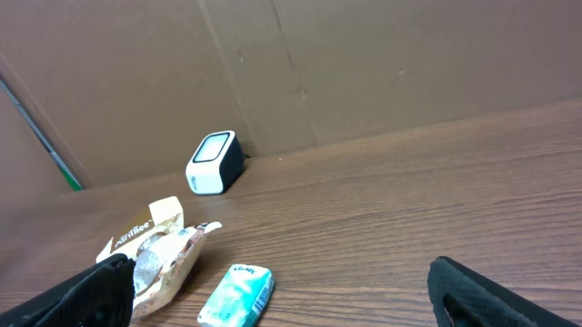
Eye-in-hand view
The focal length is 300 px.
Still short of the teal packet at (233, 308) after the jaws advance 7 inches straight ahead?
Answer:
no
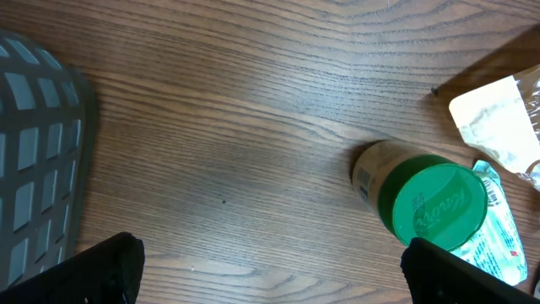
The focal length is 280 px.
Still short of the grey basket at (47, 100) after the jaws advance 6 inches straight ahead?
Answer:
no
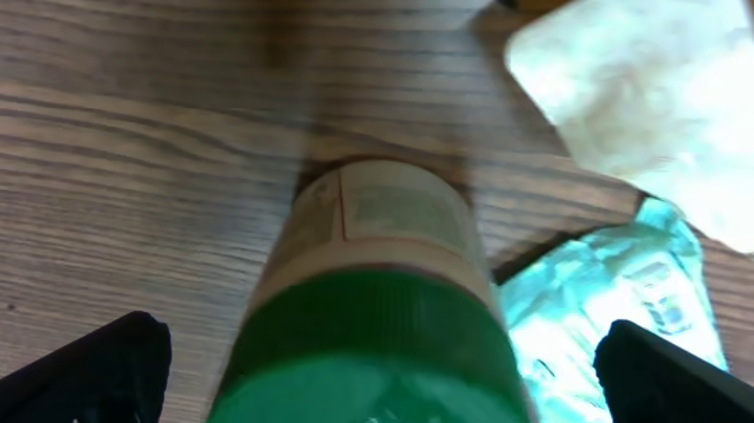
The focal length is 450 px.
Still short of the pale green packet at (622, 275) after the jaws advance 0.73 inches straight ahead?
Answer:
yes
